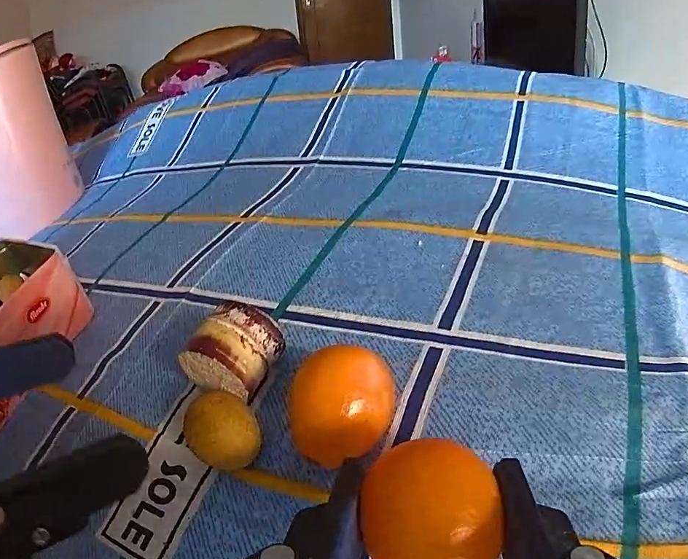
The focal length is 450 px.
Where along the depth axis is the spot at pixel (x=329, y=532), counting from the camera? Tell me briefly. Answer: From where the picture was taken, the spot at pixel (x=329, y=532) is about 79 mm away.
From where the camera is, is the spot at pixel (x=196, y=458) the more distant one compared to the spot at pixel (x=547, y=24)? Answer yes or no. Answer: no
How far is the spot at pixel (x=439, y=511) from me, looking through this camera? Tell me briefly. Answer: The range from the camera to the spot at pixel (x=439, y=511) is 84 mm.
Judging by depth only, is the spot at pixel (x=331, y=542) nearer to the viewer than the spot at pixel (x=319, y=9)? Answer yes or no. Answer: yes
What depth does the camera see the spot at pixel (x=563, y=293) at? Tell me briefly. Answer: The camera is separated from the spot at pixel (x=563, y=293) by 184 mm.
